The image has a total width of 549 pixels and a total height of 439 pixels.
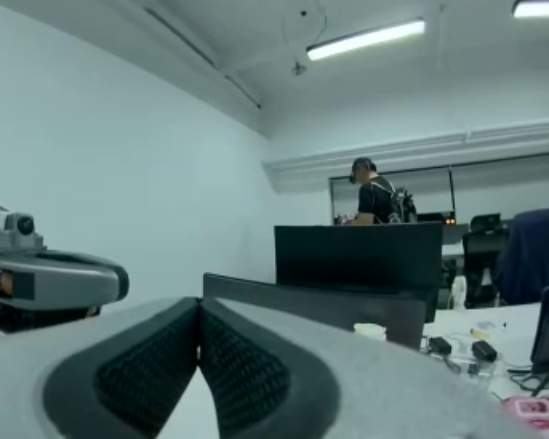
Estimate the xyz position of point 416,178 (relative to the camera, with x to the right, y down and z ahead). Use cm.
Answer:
(223.3, -55.5, 368.9)

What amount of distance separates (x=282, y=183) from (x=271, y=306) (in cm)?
338.9

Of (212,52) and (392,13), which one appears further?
(212,52)

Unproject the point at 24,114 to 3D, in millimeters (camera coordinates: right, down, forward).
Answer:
(-1443, -580, 837)

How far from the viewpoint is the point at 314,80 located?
375.0 cm

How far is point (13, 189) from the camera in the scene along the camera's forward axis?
2.777 feet

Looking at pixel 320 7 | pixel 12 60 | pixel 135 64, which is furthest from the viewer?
pixel 320 7

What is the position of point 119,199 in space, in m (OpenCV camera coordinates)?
(-1.132, -0.118, 1.534)

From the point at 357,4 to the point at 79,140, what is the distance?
317.0 cm

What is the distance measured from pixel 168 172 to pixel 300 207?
8.283 feet

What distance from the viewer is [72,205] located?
1.206 metres

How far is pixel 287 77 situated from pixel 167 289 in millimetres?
3531

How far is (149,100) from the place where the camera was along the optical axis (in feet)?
5.711

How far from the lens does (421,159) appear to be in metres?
3.563

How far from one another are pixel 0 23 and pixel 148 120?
136.1 cm

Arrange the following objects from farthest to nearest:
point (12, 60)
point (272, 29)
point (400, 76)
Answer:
point (400, 76) > point (272, 29) > point (12, 60)

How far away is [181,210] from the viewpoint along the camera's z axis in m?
2.151

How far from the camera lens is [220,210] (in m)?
2.711

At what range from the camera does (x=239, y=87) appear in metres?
3.437

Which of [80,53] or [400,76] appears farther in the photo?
[400,76]

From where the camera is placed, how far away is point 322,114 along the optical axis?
12.375ft

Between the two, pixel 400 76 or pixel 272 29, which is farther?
pixel 400 76

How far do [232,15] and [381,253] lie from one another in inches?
113.43
